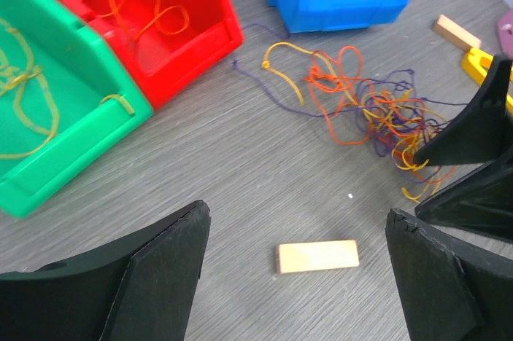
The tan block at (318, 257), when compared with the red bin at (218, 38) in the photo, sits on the right.
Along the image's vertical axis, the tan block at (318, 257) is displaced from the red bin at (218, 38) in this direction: down.
